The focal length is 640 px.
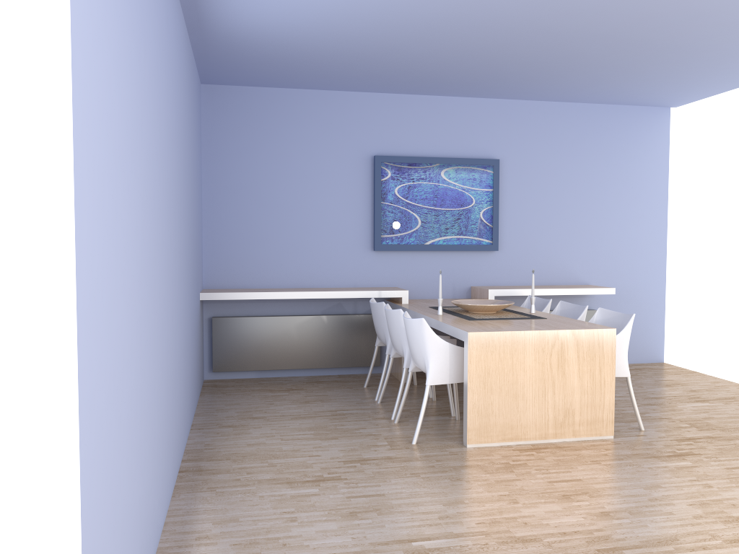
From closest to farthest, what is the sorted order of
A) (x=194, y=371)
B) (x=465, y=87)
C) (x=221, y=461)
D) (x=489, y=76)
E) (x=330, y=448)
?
(x=221, y=461), (x=330, y=448), (x=194, y=371), (x=489, y=76), (x=465, y=87)

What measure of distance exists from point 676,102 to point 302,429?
16.4 ft

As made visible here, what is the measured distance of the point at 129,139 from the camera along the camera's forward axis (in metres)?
2.05

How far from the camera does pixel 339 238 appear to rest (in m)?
6.09

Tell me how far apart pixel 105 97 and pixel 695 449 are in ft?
12.5

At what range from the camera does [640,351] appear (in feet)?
22.2

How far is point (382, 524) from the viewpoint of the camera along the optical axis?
2.87 metres

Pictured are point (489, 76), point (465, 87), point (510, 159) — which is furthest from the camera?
point (510, 159)

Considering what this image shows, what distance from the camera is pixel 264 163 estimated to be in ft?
19.4

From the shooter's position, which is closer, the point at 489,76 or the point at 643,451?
the point at 643,451

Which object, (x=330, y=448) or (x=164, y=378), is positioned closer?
(x=164, y=378)

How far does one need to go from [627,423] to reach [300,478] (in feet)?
7.97

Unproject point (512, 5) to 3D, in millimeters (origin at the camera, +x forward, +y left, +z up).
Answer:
(3859, -864, 1639)

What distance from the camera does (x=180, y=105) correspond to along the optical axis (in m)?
3.77

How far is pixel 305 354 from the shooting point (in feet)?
19.7

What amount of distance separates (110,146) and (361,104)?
4.55 meters

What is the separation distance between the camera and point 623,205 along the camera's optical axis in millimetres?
6656

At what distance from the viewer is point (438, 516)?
2950 millimetres

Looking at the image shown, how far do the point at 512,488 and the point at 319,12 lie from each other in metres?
3.01

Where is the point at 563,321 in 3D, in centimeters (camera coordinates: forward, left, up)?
(449, -136, -31)

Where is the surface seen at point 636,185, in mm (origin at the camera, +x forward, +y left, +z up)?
(6675, -2789, 960)

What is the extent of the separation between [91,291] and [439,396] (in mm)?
4085

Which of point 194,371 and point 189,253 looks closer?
point 189,253
